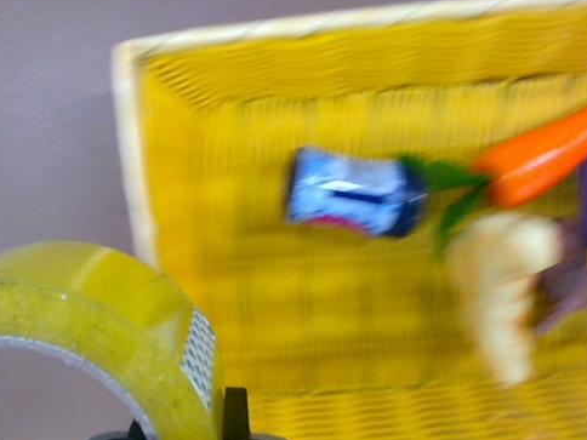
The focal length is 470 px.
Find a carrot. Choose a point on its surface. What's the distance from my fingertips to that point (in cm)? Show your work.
Where the fingertips would meet: pixel (198, 416), depth ~ 16.4 cm
Carrot: pixel (524, 165), depth ~ 28.3 cm
Forward = object depth - fingertip depth = 28.3 - 16.4 = 11.9 cm
Right of the fingertips ~ 19.0 cm
Down from the fingertips ~ -10.8 cm
Straight-line distance = sqrt(forward**2 + right**2 + down**2) = sqrt(11.9**2 + 19.0**2 + (-10.8)**2) = 24.9 cm
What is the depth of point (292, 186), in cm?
27.8
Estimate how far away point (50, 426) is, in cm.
37.1
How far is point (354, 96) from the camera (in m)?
0.31
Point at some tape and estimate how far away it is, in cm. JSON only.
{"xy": [79, 303], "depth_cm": 11.5}
